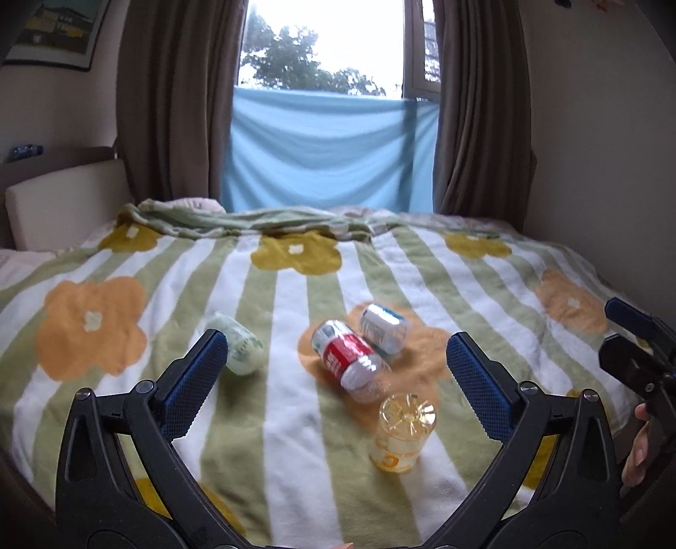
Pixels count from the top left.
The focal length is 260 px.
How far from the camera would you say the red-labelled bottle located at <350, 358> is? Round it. About 34 cm
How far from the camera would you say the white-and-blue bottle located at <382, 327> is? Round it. About 42 cm
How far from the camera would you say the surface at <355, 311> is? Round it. About 55 cm
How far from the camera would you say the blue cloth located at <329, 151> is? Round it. About 118 cm
